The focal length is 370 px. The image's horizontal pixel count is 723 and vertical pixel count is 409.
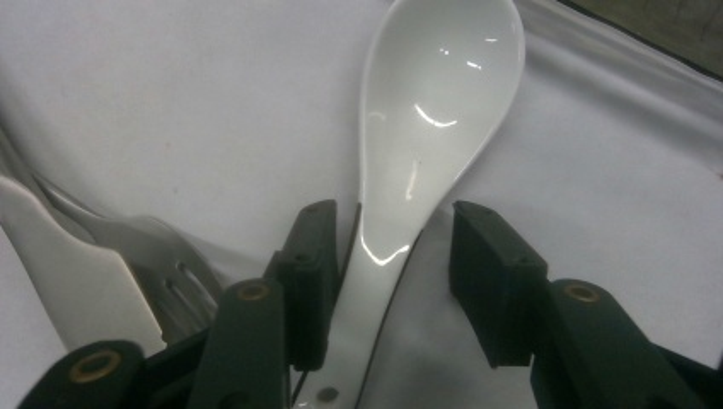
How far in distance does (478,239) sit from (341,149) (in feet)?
0.182

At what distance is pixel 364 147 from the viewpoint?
0.306ft

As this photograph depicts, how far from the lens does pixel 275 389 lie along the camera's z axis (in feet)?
0.155

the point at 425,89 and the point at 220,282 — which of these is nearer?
the point at 425,89

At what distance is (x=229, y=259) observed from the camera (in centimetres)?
11.1

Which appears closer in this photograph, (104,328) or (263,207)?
(104,328)

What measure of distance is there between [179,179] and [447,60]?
8.5cm

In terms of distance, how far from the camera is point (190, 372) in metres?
0.062

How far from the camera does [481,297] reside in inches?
2.82

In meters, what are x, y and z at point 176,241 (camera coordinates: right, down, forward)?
(-0.055, 0.011, 0.109)

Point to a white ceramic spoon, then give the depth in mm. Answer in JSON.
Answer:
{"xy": [435, 109], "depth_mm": 87}

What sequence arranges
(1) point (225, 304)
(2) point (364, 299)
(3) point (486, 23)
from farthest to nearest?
1. (2) point (364, 299)
2. (3) point (486, 23)
3. (1) point (225, 304)

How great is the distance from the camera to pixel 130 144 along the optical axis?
116 millimetres

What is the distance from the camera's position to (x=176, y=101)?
11.8cm

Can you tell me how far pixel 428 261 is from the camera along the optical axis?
0.110 meters

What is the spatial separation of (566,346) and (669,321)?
0.276ft

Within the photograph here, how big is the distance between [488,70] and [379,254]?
0.055m

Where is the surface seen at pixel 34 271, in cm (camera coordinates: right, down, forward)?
(-8.4, 1.7, 9.5)
